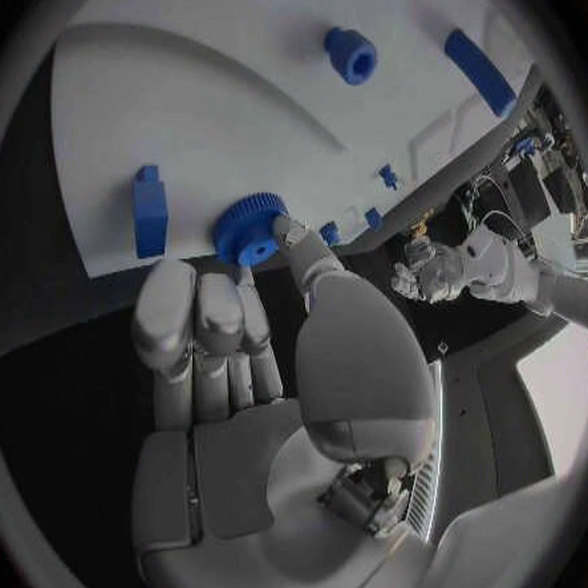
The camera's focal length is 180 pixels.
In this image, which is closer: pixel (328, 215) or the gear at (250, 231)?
the gear at (250, 231)
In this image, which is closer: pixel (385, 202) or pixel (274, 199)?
pixel (274, 199)
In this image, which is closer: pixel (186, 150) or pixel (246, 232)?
pixel (186, 150)
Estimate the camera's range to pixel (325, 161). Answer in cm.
11.5 cm
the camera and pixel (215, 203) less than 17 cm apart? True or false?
true
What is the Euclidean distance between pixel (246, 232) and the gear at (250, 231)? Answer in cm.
0.3 cm
